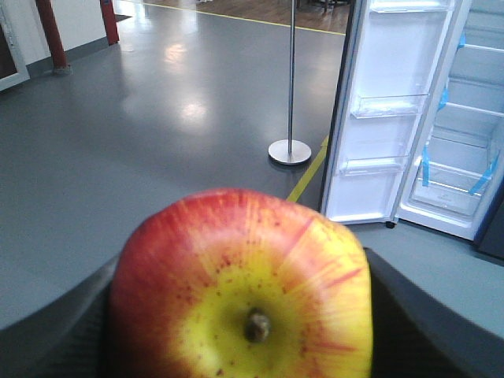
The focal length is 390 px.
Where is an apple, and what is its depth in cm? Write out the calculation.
Location: (239, 283)
Edge pixels: (111, 283), (369, 283)
Size in pixels = 369 - 111 = 258 px
Physical size ≈ 6.2 cm
Depth = focal length · physical size / size in pixels = 390 · 6.2 / 258 = 9.4 cm
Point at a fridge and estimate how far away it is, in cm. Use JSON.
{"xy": [415, 153], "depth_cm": 168.1}
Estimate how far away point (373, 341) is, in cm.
9.1
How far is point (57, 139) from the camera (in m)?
2.61
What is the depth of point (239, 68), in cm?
370.7
